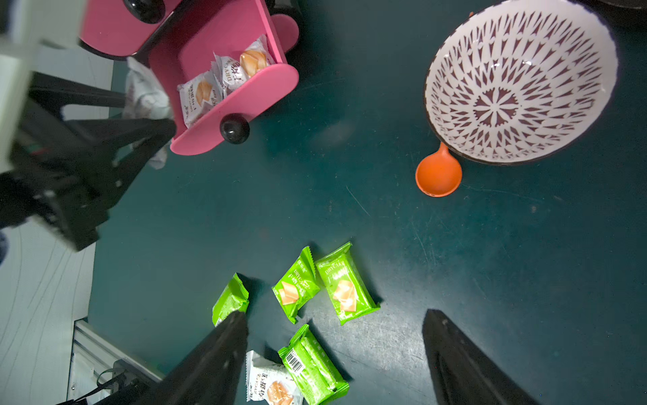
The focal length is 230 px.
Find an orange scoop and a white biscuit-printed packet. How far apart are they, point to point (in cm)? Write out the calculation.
Orange scoop: pixel (439, 172), depth ≈ 23.1 cm
White biscuit-printed packet: pixel (270, 383), depth ≈ 28.2 cm
Difference across the image ≈ 30.3 cm
Depth difference = 28.2 - 23.1 = 5.1 cm
Total distance = sqrt(difference across the image^2 + depth difference^2) = sqrt(30.3^2 + 5.1^2) = 30.7 cm
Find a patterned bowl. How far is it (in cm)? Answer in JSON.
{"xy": [520, 83], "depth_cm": 19.6}
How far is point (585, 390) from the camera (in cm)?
18.2
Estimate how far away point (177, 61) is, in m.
0.304
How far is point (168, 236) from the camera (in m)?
0.417
